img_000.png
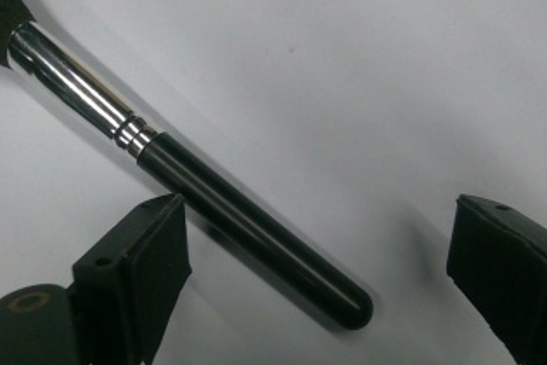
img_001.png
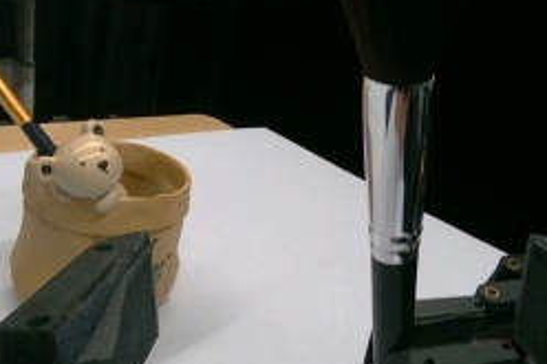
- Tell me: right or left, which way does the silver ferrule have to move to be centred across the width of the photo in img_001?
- left
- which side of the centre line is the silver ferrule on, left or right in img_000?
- left
